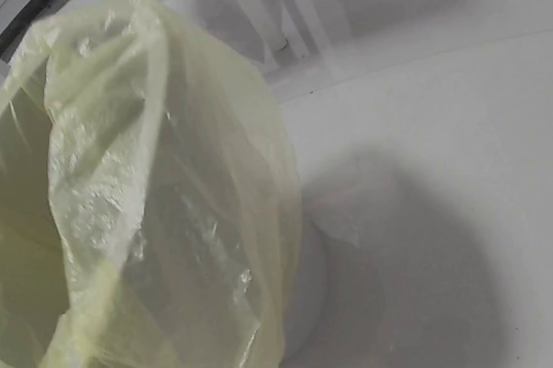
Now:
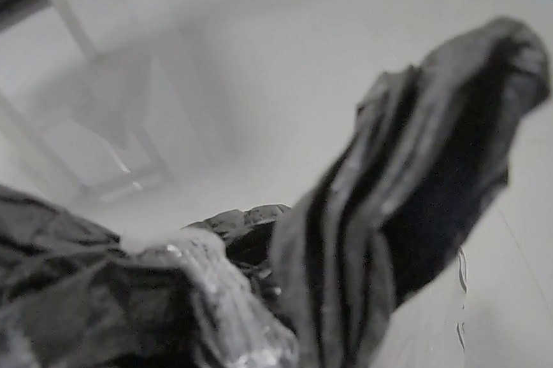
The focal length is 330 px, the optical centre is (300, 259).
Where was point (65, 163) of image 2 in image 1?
[255, 27]
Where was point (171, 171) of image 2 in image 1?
[389, 18]
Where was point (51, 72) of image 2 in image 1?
out of view
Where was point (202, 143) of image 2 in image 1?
out of view
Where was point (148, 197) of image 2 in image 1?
[368, 41]
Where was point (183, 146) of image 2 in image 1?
out of view
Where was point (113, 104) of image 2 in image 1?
out of view
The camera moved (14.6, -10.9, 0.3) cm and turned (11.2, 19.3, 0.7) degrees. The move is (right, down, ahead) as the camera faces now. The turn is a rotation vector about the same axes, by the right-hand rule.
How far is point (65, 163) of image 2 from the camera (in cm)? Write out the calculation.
Match in image 1: (255, 27)
Lens distortion: too large to triangulate
Depth ≈ 43.9 cm
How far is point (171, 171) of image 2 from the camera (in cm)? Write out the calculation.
Match in image 1: (389, 18)
Lens distortion: too large to triangulate
Depth ≈ 41.0 cm
